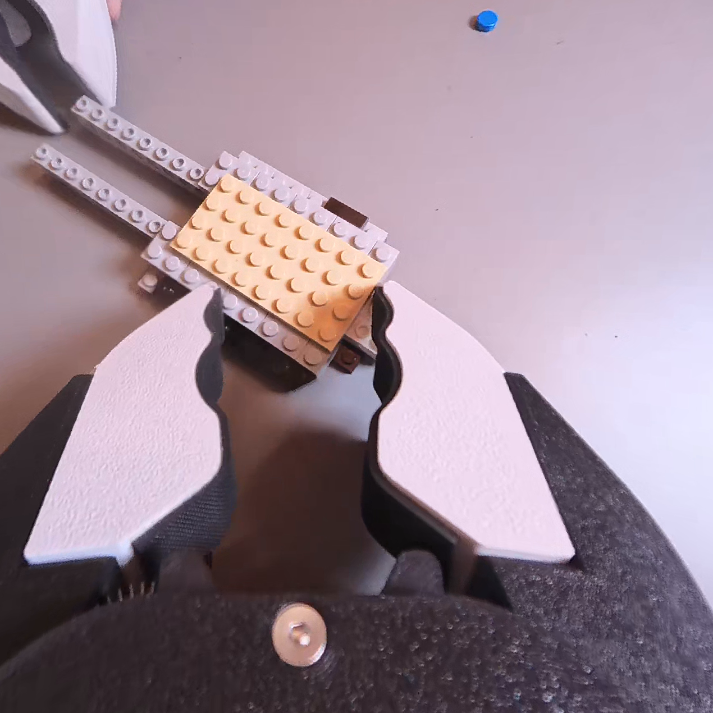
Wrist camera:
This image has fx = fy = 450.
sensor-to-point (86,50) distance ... 14.4 centimeters
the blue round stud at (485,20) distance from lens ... 17.9 centimeters
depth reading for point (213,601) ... 5.3 centimeters
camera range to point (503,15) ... 18.3 centimeters
